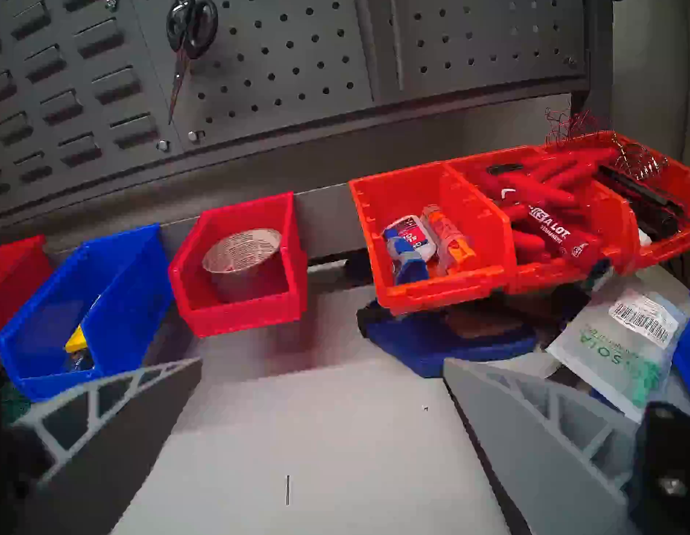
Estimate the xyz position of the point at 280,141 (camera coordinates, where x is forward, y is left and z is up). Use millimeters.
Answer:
(379, 69, 138)

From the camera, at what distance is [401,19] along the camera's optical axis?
0.324 metres

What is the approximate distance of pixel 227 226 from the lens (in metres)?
0.382

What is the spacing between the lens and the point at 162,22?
0.997 ft

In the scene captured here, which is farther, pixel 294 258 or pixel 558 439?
pixel 294 258

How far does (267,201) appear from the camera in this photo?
1.232 ft

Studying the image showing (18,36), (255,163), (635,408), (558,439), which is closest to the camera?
(558,439)

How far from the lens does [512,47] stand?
34.5 cm

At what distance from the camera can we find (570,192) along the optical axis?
29.3cm

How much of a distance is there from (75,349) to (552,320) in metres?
0.481

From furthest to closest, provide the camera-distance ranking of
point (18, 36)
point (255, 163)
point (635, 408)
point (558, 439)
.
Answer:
point (255, 163) > point (18, 36) > point (635, 408) > point (558, 439)

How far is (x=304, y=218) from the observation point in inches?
15.52

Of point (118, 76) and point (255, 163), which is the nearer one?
point (118, 76)

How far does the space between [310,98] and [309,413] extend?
0.315 meters

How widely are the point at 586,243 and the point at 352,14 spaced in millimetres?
289

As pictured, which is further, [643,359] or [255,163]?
[255,163]

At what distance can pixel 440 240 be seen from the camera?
1.032 feet

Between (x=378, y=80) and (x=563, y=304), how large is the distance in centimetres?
30.1

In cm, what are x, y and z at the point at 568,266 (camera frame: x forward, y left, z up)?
(26.4, -17.1, 0.1)

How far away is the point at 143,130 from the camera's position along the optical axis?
35.5cm

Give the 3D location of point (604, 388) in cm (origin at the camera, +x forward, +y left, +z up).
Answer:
(26.1, -20.6, -9.5)

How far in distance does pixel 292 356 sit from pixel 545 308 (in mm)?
280

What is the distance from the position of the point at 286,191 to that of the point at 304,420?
1.061 ft
